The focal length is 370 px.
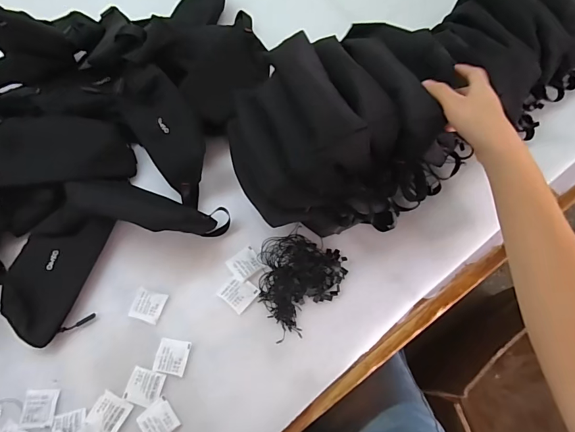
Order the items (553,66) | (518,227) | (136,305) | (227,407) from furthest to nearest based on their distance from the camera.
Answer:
1. (553,66)
2. (136,305)
3. (227,407)
4. (518,227)

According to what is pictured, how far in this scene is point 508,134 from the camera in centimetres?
36.1

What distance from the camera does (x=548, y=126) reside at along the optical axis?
0.567 metres

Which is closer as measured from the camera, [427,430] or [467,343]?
[427,430]

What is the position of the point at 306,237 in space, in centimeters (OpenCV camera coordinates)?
(2.7, 3.0, 51.8)

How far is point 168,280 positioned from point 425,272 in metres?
0.345

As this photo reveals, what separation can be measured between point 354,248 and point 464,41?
343 millimetres

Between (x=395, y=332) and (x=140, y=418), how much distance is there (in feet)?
1.053

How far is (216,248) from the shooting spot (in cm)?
51.4

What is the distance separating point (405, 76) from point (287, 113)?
13.8cm

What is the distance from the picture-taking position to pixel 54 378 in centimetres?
45.3

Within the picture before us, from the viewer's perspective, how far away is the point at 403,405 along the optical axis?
498mm

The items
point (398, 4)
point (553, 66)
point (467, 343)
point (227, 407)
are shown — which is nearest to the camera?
point (227, 407)

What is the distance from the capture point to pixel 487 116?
374 mm

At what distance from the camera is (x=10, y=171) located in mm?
520

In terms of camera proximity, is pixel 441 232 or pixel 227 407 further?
pixel 441 232

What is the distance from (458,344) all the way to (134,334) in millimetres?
798

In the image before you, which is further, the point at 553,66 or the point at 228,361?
the point at 553,66

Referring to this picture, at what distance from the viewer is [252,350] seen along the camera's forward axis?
1.503 ft

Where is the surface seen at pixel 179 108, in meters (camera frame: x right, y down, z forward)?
(-0.149, -0.147, 0.510)

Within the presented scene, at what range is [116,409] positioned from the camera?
0.434 metres

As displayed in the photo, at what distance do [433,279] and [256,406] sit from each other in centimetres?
27.3

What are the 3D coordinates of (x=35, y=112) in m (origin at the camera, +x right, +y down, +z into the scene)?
(-0.367, -0.150, 0.538)
